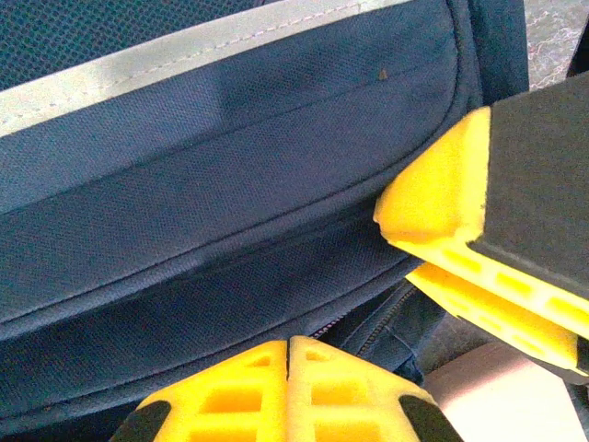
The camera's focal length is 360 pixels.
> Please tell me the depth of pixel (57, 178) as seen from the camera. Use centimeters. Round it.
9
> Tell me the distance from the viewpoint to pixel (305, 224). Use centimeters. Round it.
11
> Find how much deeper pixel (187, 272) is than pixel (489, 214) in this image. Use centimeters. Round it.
3
